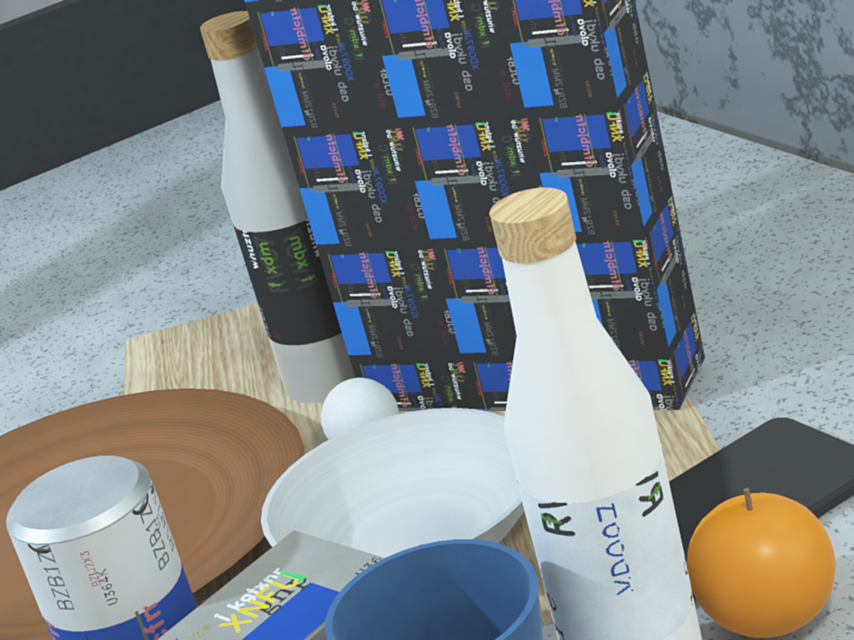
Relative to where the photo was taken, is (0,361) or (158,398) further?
(0,361)

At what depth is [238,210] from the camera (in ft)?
3.453

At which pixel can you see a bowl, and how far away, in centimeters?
[401,484], 97.7 centimeters

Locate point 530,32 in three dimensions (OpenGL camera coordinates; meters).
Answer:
(0.051, 0.142, -0.914)

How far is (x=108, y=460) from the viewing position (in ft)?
2.740

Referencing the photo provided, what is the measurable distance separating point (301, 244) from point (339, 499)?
164 millimetres

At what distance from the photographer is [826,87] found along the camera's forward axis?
132.2 centimetres

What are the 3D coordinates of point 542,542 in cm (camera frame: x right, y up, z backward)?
(4.7, -9.1, -75.0)

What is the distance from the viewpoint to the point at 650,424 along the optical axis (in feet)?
2.398

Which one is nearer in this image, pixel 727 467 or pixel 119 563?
pixel 119 563

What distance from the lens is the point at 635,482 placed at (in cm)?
72.8

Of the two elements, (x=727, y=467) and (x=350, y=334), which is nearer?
(x=727, y=467)

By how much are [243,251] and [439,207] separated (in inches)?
5.69

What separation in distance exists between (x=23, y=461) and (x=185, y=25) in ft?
2.057

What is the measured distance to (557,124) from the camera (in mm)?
934

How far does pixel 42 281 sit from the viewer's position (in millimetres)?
1377

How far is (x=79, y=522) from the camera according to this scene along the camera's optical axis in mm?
791

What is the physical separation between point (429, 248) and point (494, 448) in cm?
11.9
